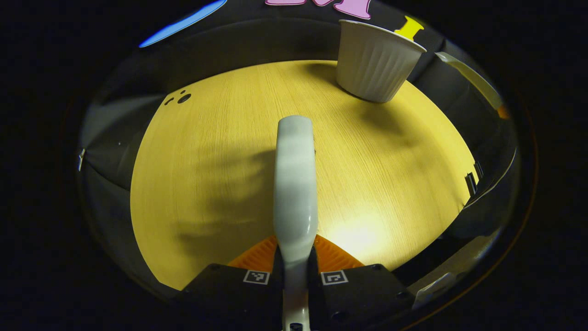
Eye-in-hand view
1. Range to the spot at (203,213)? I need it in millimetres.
202 millimeters
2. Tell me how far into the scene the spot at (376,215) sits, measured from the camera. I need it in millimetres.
205 millimeters
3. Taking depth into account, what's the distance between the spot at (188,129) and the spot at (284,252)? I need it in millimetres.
359 millimeters
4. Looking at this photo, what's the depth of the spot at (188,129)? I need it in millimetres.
279 millimeters
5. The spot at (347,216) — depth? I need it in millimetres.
206 millimeters
